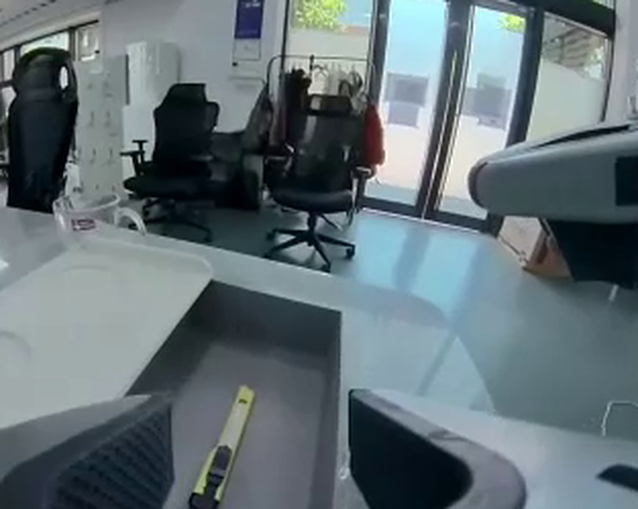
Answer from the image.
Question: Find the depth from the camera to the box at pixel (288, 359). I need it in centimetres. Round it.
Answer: Roughly 27 centimetres

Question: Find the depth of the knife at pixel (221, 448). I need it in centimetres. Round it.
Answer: Roughly 17 centimetres

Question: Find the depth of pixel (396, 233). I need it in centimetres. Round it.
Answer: Roughly 293 centimetres

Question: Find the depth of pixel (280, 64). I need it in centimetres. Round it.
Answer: Roughly 284 centimetres

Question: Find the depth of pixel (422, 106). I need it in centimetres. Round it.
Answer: Roughly 301 centimetres

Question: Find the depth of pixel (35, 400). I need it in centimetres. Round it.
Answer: Roughly 10 centimetres

